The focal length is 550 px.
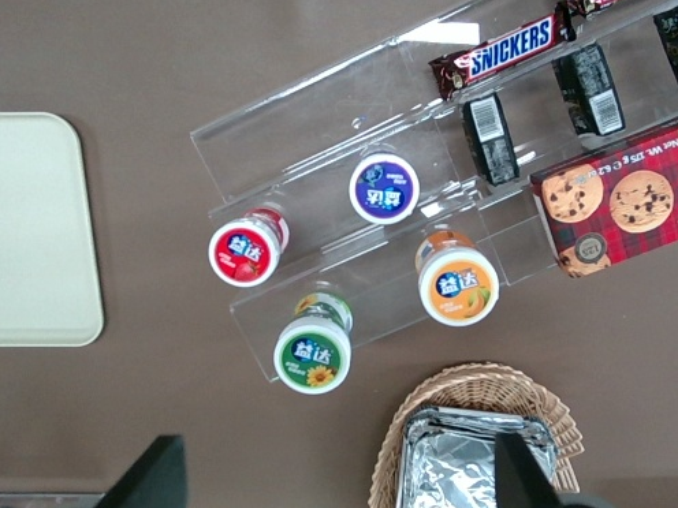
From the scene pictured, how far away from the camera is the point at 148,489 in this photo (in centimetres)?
12.4

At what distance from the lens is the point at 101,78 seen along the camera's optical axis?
1.896 feet

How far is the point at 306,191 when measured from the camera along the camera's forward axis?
0.579m

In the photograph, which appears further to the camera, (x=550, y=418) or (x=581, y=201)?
(x=550, y=418)

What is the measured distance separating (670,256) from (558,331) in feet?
0.472

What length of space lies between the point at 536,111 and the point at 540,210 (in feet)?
0.561

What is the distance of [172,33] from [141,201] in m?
0.176

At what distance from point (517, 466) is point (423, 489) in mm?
478

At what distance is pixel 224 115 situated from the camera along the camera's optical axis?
1.868 ft

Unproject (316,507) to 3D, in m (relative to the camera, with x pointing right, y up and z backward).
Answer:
(-0.026, -0.306, -0.660)

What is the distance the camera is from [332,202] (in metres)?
0.580

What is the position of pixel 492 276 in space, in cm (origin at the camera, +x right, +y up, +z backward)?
(10.5, -1.5, -36.4)

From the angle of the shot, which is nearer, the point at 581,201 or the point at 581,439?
the point at 581,201

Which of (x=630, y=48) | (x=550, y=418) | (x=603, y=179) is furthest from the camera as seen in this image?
(x=550, y=418)

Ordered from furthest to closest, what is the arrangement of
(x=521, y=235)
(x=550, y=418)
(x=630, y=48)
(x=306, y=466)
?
(x=306, y=466) > (x=550, y=418) > (x=630, y=48) > (x=521, y=235)

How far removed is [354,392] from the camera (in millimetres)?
627

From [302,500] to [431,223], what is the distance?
37.3cm

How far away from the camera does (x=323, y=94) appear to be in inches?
21.86

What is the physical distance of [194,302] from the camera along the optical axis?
2.027 ft

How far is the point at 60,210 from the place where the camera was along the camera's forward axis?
24.02 inches

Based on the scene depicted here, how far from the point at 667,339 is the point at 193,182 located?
55.1 cm

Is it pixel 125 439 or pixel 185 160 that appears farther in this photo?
pixel 125 439

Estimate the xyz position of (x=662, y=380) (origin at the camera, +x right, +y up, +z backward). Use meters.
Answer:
(0.370, -0.145, -0.599)
